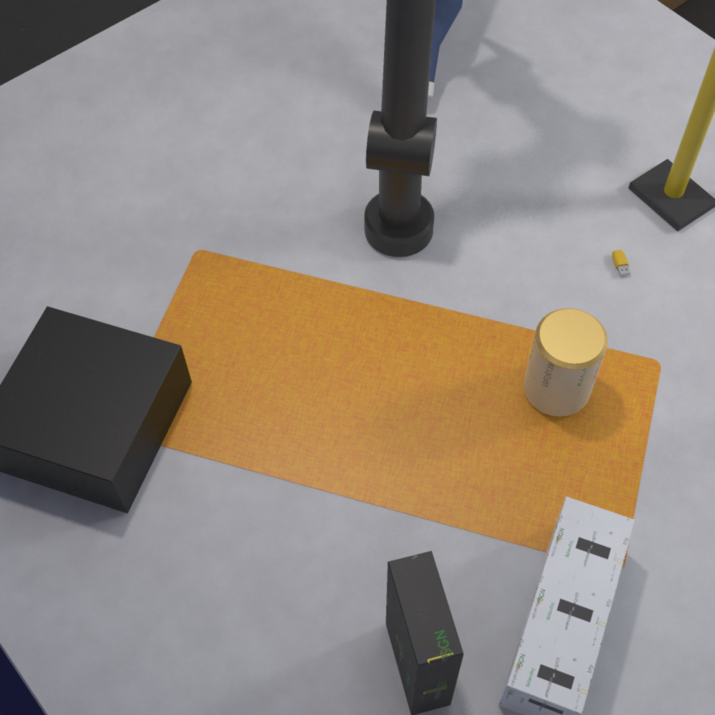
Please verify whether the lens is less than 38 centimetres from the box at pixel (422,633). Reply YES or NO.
NO
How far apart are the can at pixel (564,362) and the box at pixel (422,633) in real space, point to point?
33.9 centimetres
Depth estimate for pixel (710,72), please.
113.5 centimetres
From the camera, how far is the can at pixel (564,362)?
107.1 centimetres
